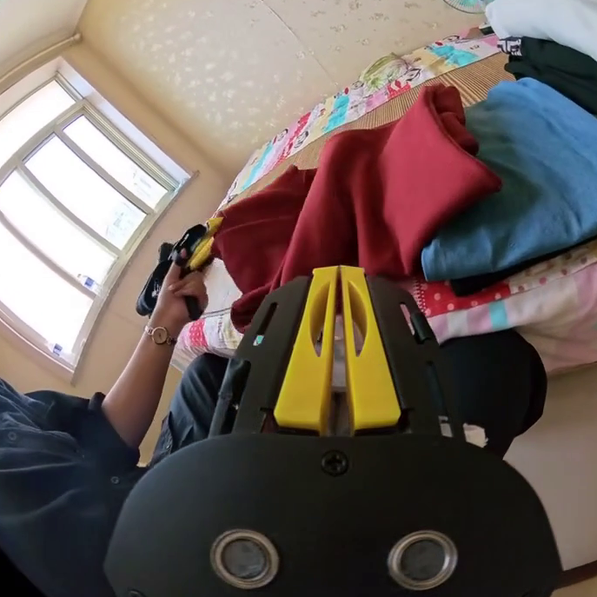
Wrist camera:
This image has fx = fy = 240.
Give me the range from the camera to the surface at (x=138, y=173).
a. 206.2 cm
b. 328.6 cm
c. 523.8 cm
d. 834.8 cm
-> a
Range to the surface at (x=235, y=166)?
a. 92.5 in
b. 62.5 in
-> a
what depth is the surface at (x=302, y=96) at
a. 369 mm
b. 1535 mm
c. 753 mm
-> b
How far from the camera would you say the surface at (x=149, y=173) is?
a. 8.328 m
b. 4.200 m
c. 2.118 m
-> c
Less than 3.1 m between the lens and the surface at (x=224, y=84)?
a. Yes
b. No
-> a
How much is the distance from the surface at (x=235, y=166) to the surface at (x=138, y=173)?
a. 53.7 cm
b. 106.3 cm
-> b
